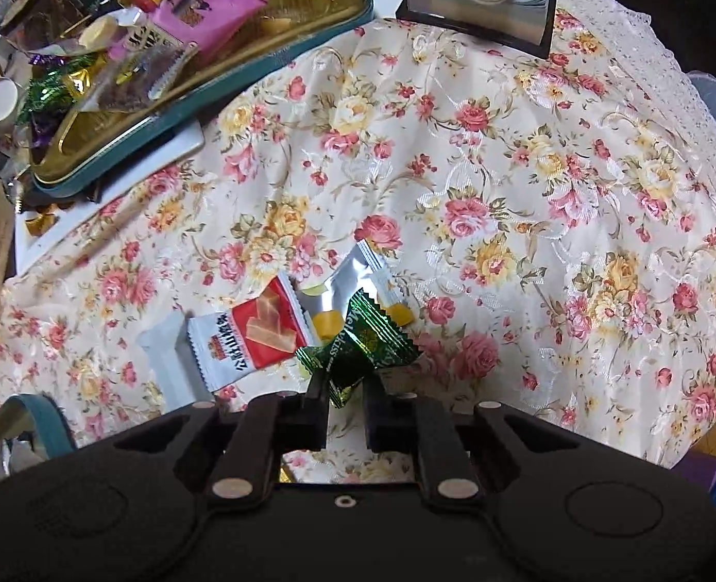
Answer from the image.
Looking through the camera, the spot at (x=218, y=295) is about 234 millimetres away.
The camera sees the spot at (x=452, y=153) at a depth of 229 millimetres.
The distance between the lens and the spot at (x=630, y=269) is 199 millimetres.
The distance of the spot at (x=630, y=269) from the spot at (x=415, y=367) is about 152 millimetres.
In camera coordinates, the spot at (x=376, y=119) has a depth of 230 millimetres.
The camera's distance to the spot at (x=314, y=210) comes out to 234 millimetres.
The camera sees the spot at (x=585, y=346) at a depth of 199 millimetres.
